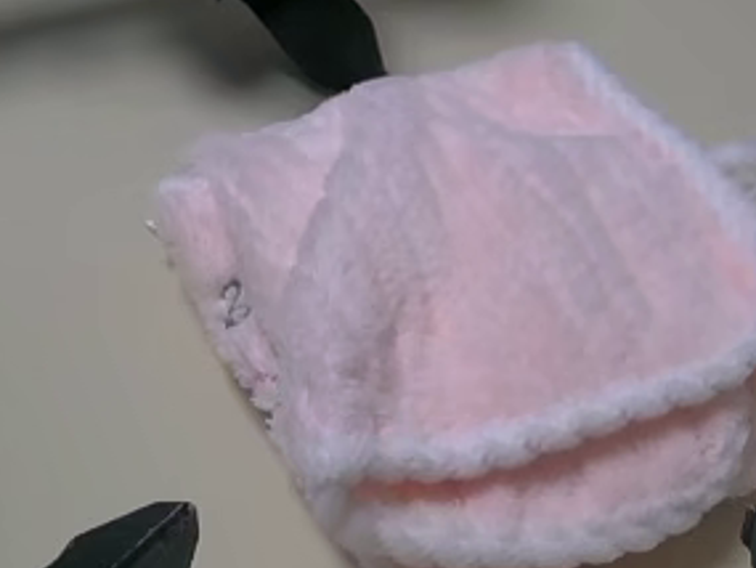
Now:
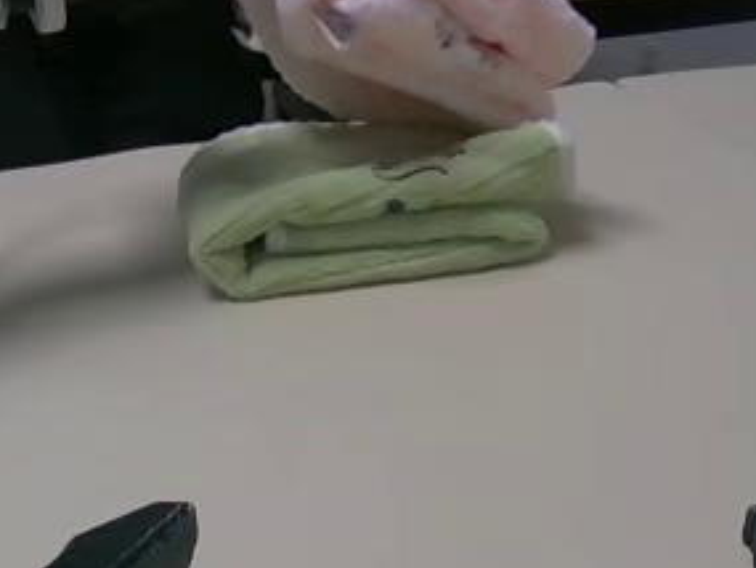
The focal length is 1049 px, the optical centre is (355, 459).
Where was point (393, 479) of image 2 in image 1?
hidden
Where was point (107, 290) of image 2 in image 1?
out of view
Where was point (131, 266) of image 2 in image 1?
out of view
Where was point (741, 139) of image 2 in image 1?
out of view
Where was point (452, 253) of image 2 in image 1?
out of view
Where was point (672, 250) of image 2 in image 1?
out of view
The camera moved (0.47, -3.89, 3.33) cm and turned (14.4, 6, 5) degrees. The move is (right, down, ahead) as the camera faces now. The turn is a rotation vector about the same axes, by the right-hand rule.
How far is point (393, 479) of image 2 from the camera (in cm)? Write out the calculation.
Match in image 1: hidden, so can't triangulate
Depth by eye ≈ 33.5 cm
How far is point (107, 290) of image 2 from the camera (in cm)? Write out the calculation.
Match in image 1: out of view, so can't triangulate
Depth by eye ≈ 48.5 cm
